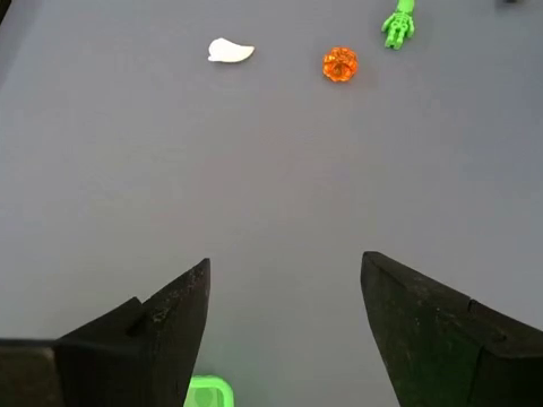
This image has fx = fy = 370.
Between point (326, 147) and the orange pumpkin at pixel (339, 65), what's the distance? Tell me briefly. Just about 5.9 cm.
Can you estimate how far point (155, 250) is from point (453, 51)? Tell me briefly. Roughly 24.7 cm in a straight line.
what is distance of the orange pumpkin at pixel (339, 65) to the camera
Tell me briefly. Looks like 25.8 cm.
